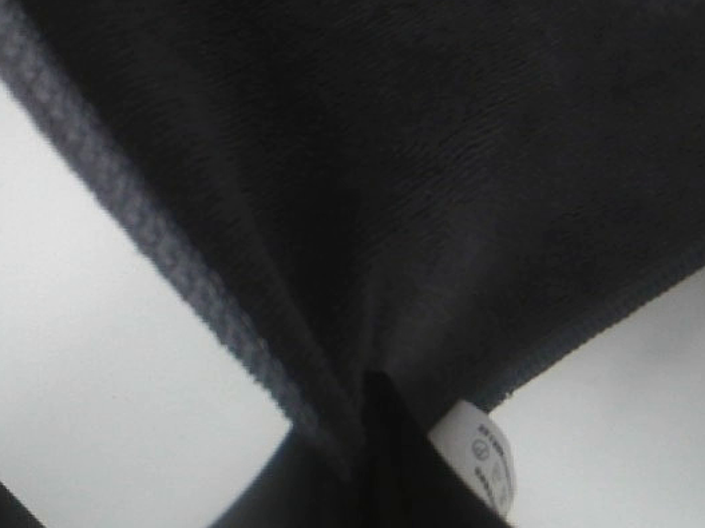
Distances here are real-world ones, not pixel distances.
| distance point (8, 377) to point (72, 297) | 50 mm |
| cloth (x, y) | (455, 154) |
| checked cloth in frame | No |
